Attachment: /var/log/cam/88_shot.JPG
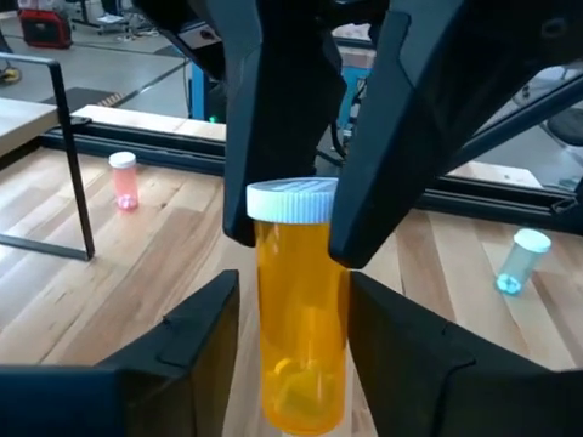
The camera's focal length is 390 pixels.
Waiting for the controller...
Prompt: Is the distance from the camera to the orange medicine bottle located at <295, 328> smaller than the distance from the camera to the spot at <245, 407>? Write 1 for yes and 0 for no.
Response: 1

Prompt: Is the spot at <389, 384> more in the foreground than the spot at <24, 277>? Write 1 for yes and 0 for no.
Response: 1

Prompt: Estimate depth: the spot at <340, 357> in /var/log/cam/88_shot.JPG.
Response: 9.7 cm

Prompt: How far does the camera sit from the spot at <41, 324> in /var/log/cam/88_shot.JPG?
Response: 29.5 cm

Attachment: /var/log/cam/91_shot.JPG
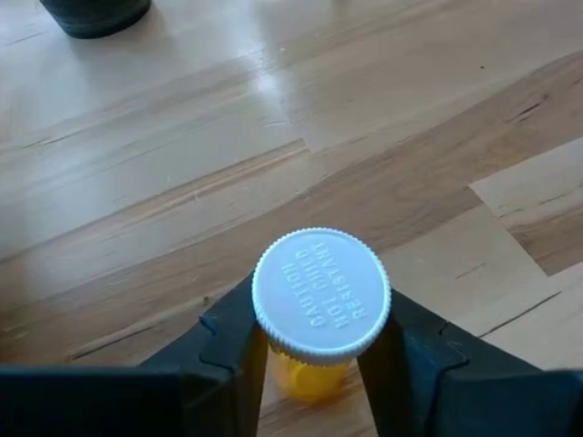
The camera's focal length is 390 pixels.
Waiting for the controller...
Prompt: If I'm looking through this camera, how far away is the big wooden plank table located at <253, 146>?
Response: 20.8 cm

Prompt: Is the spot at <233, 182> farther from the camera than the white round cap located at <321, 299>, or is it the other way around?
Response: the spot at <233, 182>

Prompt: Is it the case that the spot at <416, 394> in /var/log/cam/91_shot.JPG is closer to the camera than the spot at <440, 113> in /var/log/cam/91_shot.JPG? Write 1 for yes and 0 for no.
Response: 1

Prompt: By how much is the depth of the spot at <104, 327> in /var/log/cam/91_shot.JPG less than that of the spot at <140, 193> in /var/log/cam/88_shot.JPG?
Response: 30.4 cm

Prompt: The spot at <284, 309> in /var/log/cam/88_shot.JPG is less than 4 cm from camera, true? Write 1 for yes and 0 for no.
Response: 0

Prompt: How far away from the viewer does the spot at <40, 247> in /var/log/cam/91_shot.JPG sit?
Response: 19.2 cm

